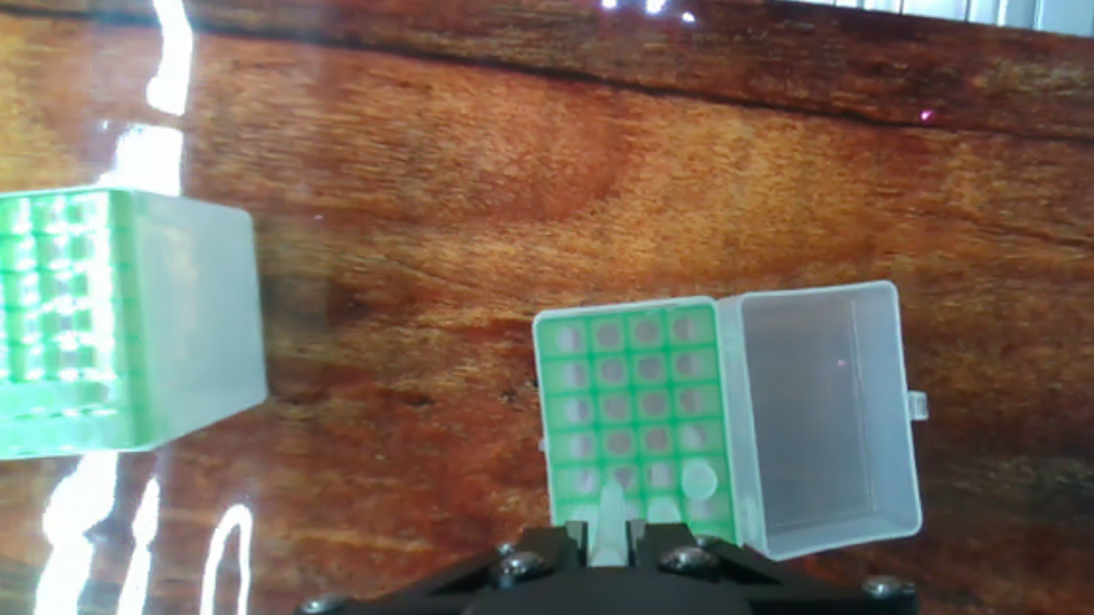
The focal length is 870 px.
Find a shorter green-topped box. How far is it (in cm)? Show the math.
Pixel: (129, 302)
Endpoints: (117, 189), (135, 448)
Span in the image = √((135 - 117)² + (448 - 189)²) = 260 px
Real span ≈ 12.0 cm
Depth = focal length × real span / span in the image = 870 × 12.0 / 260 = 40.2 cm
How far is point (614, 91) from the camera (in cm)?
53.0
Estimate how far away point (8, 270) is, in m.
0.406
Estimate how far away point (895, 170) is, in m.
0.527
